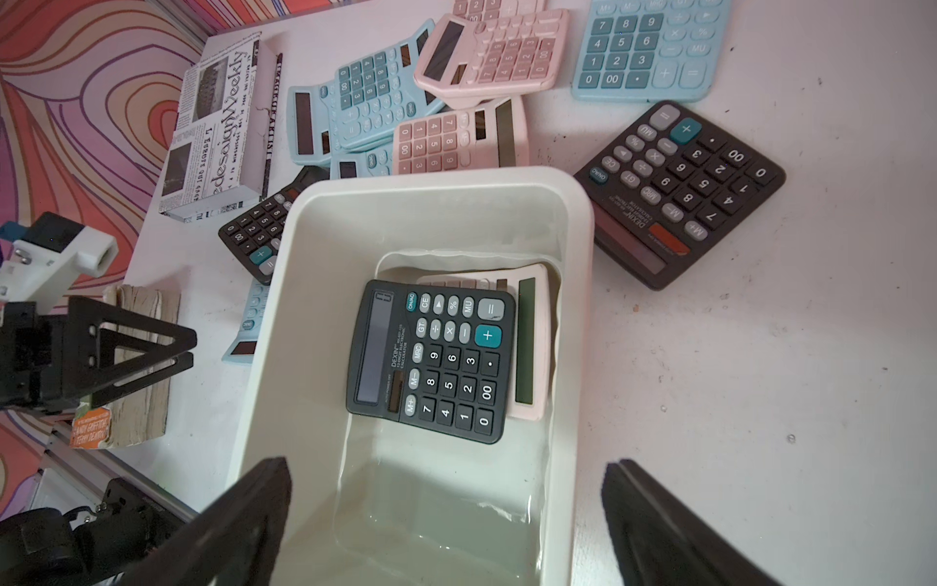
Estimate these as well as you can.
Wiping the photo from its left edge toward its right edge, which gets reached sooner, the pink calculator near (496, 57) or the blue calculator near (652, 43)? The pink calculator
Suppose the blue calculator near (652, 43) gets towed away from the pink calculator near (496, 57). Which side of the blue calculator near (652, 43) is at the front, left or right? Right
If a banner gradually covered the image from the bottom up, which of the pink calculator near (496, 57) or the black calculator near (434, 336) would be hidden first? The black calculator
